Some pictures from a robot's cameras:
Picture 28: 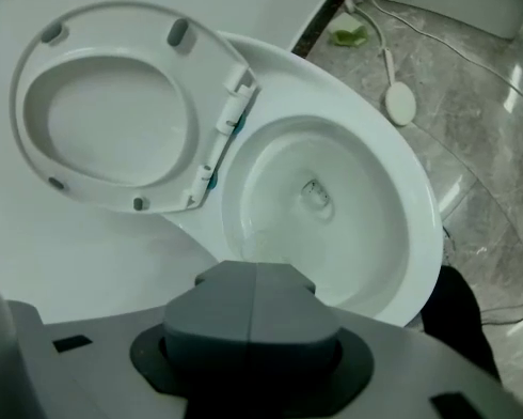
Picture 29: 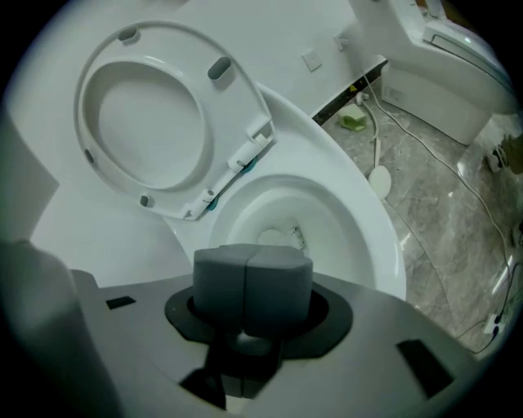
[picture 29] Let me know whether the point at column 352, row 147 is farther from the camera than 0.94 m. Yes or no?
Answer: no
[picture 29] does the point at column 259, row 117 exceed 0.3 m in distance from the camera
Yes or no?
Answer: no
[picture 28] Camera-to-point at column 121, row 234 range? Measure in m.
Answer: 0.675 m, roughly.
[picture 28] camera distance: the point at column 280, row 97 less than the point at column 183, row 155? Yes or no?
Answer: yes
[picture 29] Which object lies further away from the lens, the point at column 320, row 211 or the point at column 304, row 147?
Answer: Farther: the point at column 320, row 211
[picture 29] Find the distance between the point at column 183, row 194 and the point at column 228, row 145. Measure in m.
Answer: It's about 0.161 m.
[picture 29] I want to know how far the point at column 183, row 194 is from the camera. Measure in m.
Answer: I'd say 0.264 m.
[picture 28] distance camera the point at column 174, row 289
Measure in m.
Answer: Close to 0.645 m.
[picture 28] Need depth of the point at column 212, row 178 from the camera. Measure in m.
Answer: I'd estimate 0.349 m.
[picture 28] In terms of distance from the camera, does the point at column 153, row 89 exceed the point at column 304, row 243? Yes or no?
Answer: no
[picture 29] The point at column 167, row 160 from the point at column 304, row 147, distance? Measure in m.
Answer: Looks like 0.268 m.
